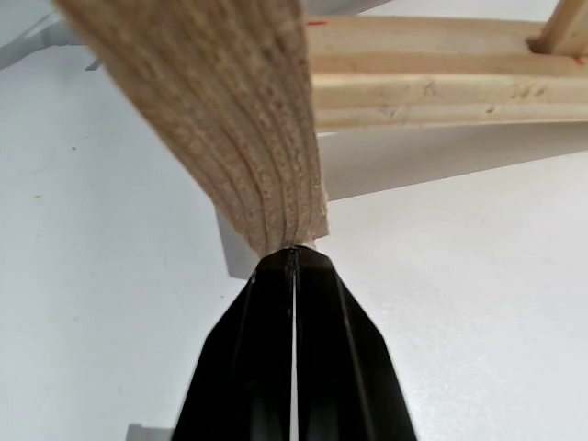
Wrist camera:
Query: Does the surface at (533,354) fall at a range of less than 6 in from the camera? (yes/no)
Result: yes
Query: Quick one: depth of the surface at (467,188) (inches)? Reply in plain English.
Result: 5.5 in, roughly.
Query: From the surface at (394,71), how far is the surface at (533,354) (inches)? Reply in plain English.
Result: They're about 4.5 in apart.
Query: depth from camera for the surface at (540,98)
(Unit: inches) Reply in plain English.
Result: 4.2 in or so.
